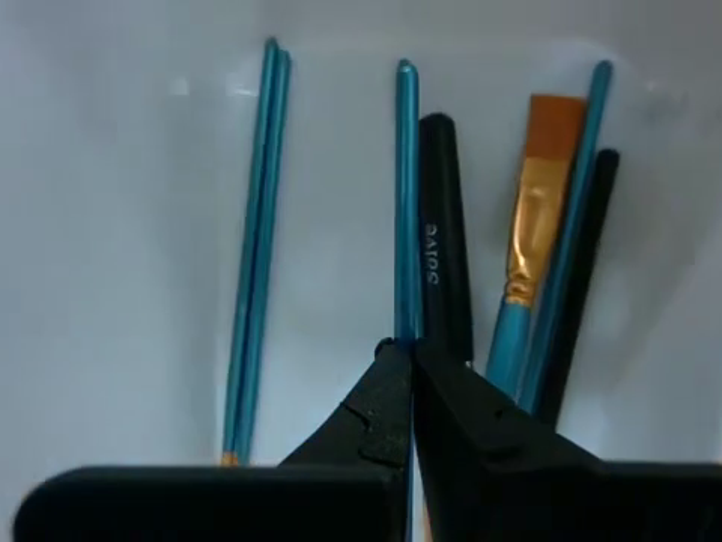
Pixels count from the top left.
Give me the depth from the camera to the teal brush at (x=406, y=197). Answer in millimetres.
around 137 millimetres
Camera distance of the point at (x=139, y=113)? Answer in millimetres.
around 138 millimetres
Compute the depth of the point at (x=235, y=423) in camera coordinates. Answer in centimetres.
around 16.3 centimetres
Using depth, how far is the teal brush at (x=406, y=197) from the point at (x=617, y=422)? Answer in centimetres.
around 9.0 centimetres
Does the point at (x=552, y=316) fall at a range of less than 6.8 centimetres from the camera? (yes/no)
no
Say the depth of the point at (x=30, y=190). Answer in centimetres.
around 10.8 centimetres
